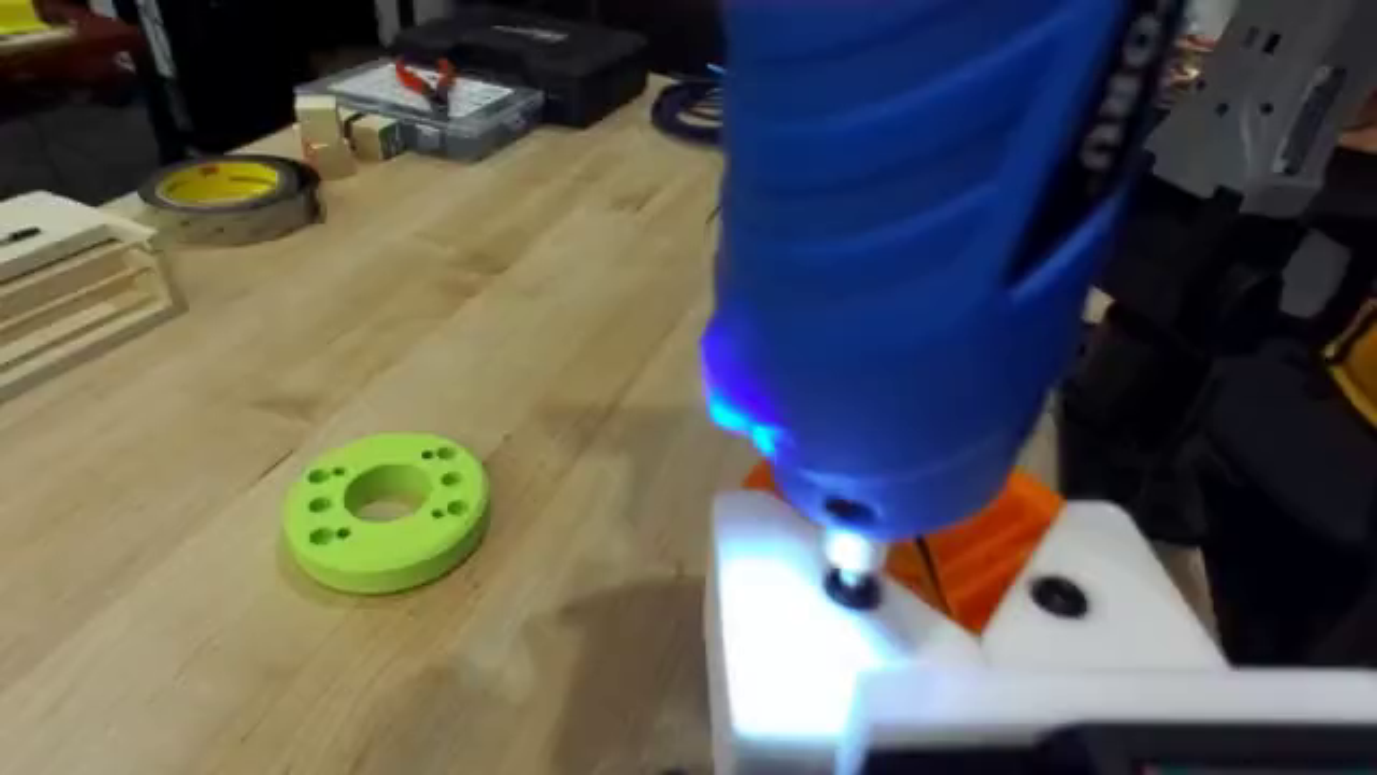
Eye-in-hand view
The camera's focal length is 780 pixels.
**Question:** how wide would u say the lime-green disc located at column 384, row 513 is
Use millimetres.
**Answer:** Best guess: 86 mm.

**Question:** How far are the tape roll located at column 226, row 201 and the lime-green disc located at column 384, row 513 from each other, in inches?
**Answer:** That's roughly 13.9 in.

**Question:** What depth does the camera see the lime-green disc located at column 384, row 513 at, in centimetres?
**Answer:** I'd say 37.0 cm.

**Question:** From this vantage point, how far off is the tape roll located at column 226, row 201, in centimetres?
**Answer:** The tape roll located at column 226, row 201 sits about 58.3 cm away.

